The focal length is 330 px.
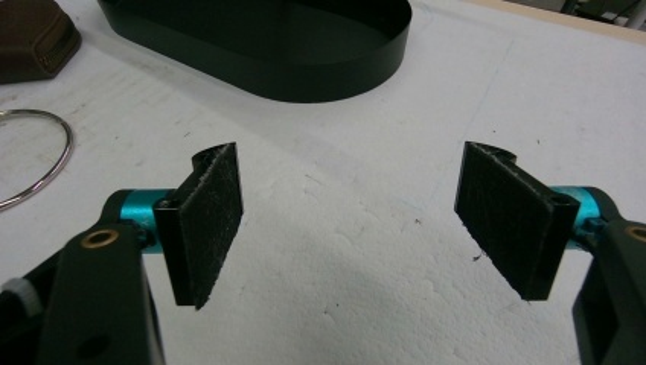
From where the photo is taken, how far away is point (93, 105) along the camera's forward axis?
22.7 cm

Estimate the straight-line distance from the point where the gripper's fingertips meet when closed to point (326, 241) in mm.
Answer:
51

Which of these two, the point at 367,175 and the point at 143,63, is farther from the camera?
the point at 143,63

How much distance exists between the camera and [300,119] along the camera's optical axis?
214 mm

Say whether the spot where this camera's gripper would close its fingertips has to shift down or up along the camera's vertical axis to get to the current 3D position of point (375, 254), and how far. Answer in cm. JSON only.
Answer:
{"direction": "down", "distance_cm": 2.7}

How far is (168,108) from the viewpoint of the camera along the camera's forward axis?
8.79 inches

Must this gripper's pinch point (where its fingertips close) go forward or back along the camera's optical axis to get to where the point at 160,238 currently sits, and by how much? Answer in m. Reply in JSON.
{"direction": "back", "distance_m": 0.038}

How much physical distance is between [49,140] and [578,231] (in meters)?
0.27

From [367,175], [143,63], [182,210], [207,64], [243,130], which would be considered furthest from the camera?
[143,63]

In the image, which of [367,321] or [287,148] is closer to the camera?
[367,321]

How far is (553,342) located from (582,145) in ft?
0.42

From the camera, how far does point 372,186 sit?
0.18 meters

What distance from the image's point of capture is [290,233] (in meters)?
0.16

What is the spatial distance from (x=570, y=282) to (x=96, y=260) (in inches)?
6.84

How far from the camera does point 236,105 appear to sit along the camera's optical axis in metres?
0.22

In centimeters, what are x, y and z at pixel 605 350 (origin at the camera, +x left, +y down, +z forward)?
(-5.1, 3.1, 6.0)

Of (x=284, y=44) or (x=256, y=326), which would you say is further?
(x=284, y=44)

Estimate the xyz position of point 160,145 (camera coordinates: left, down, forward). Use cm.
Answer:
(9.8, -2.2, 20.1)

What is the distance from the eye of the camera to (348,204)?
6.75 inches

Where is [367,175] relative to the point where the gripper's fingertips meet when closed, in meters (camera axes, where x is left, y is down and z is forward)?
(-0.016, -0.010, 0.071)

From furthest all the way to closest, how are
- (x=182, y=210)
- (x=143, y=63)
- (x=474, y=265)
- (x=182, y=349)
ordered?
1. (x=143, y=63)
2. (x=474, y=265)
3. (x=182, y=349)
4. (x=182, y=210)

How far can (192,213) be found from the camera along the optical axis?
0.08 meters

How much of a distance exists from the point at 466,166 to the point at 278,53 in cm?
20.4

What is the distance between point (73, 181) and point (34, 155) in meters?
0.04

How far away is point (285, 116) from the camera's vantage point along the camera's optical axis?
0.22 m

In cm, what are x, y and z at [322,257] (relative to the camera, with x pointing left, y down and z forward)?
(0.0, 3.5, 15.3)

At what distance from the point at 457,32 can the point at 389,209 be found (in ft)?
0.65
